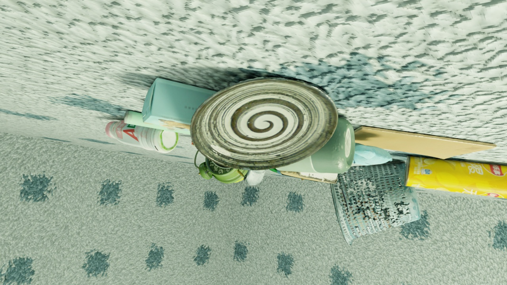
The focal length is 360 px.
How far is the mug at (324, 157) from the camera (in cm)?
54.7
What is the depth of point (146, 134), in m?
0.79
